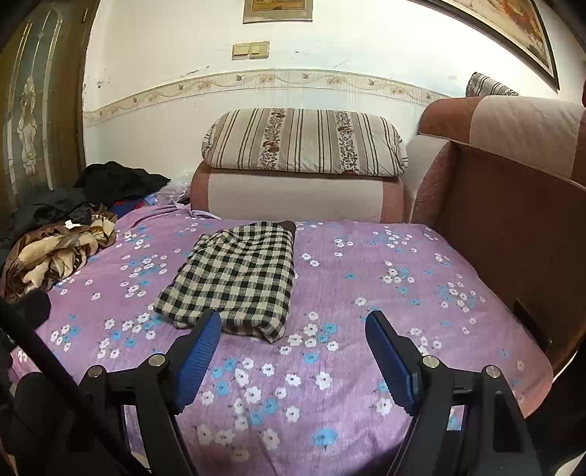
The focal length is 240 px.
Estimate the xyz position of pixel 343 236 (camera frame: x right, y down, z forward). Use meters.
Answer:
(0.152, -0.005, 0.704)

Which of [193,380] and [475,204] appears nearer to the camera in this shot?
[193,380]

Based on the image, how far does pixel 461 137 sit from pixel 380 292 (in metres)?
0.65

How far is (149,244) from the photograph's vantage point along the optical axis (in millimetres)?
616

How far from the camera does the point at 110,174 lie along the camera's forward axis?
77.0 centimetres

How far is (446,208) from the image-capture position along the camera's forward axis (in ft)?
2.51

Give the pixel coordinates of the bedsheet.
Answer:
(335, 388)

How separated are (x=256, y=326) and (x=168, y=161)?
3.482 ft

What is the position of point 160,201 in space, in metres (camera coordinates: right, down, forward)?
(-0.532, -0.151, 0.842)

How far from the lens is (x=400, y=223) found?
82.9 centimetres

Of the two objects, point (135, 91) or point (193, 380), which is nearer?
point (193, 380)

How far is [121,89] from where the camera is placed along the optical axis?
872 mm

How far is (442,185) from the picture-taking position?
0.76m

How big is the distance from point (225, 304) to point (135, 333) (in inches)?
7.07

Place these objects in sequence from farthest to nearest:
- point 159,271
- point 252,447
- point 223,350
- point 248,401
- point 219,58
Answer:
point 219,58 > point 159,271 > point 223,350 > point 248,401 > point 252,447

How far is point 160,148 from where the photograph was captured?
1.02 meters

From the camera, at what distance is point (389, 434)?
196mm

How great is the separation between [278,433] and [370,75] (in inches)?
49.22
